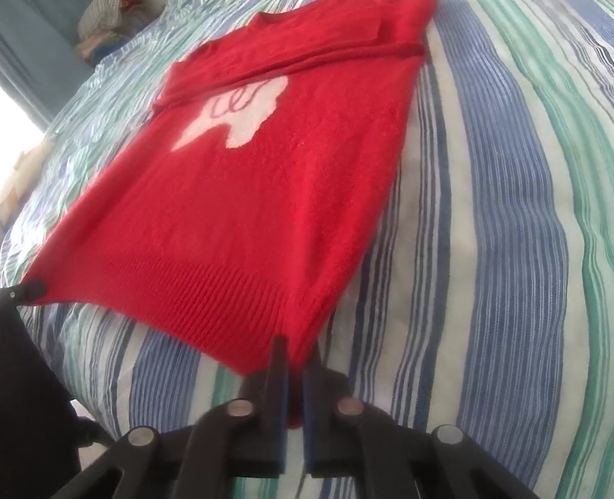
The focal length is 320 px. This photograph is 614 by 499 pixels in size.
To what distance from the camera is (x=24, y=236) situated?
16.69 inches

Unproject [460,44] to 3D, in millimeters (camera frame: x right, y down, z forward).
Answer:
(148, -196, 231)

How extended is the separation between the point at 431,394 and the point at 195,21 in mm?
991

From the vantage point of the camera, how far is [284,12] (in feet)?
1.42

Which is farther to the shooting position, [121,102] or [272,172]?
[121,102]

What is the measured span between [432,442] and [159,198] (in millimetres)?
258

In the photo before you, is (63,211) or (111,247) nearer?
(111,247)

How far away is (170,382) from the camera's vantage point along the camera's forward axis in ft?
0.58

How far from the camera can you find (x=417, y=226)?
6.40 inches

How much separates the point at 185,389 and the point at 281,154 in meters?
0.17

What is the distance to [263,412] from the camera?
0.07 meters

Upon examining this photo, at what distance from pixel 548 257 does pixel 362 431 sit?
0.430 feet

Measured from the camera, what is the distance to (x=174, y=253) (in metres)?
0.20

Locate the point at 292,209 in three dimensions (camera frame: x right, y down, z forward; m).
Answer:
(-0.009, -0.023, 0.187)

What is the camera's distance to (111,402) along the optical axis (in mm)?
187

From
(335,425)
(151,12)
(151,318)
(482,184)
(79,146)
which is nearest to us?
(335,425)

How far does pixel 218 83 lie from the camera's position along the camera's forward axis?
326mm

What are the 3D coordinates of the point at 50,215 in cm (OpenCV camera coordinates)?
(-41.8, -6.1, 39.5)

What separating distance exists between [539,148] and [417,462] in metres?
0.19

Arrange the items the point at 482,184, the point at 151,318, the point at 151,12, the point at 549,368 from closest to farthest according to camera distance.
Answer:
1. the point at 549,368
2. the point at 482,184
3. the point at 151,318
4. the point at 151,12

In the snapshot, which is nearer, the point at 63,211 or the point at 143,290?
the point at 143,290

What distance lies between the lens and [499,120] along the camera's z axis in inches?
6.84

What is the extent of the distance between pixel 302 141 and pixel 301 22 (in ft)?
0.84
